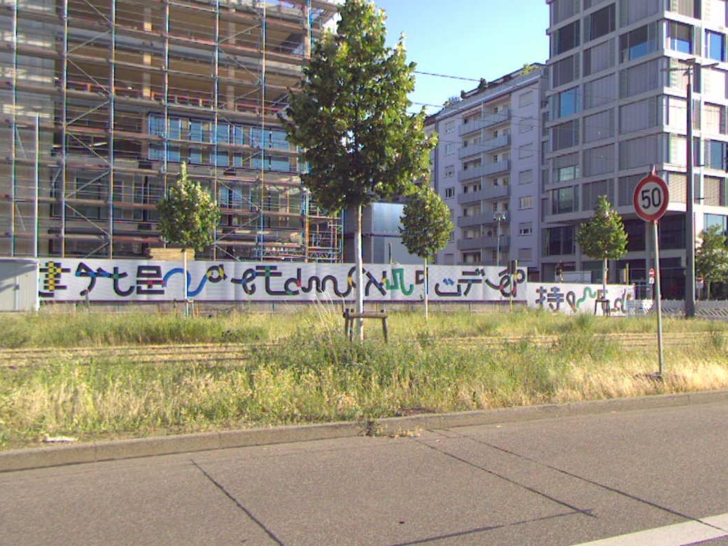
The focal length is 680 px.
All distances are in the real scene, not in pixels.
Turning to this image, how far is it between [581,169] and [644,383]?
197 feet

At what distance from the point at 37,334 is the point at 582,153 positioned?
57.6 meters

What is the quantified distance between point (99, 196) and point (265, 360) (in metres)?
34.9

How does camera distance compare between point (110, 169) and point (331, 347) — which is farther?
point (110, 169)

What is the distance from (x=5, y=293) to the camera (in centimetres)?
2312

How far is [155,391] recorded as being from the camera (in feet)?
24.1

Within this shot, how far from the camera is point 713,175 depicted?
60524 mm

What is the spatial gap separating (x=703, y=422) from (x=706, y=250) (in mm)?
51690

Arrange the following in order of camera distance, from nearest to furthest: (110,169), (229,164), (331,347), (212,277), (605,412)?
(605,412) → (331,347) → (212,277) → (110,169) → (229,164)

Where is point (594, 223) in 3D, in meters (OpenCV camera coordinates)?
(11.18, -2.30, 33.19)

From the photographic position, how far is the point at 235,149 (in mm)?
46203

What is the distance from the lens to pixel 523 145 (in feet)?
262

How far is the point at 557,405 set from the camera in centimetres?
765

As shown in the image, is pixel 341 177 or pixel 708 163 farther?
pixel 708 163

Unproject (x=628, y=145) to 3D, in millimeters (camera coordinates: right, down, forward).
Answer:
(23326, -10835, 60246)

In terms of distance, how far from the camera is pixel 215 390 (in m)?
7.15

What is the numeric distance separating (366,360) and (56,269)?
29834 millimetres

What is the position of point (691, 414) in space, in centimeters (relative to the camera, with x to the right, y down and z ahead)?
(363, 151, 755)

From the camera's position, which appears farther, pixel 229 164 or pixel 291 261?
pixel 229 164

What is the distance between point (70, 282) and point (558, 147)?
162 feet

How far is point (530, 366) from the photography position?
9.51m

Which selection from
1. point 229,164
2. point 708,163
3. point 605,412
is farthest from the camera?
point 708,163

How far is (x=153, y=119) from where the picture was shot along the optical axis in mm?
42516
